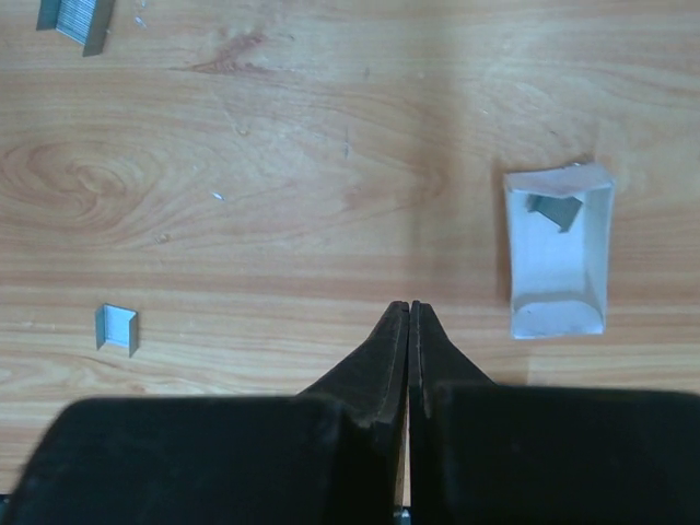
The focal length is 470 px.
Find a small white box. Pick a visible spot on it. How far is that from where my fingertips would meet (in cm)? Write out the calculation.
Where the fingertips would meet: at (390, 316), depth ~ 14.9 cm
Small white box: at (559, 199), depth ~ 14.2 cm
Forward = object depth - fingertip depth = 14.2 - 14.9 = -0.7 cm
Right of the fingertips ~ 5.2 cm
Down from the fingertips ~ -3.6 cm
Straight-line distance = sqrt(forward**2 + right**2 + down**2) = sqrt((-0.7)**2 + 5.2**2 + (-3.6)**2) = 6.4 cm
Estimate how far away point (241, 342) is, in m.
0.182
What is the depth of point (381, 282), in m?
0.166
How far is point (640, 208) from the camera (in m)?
0.150
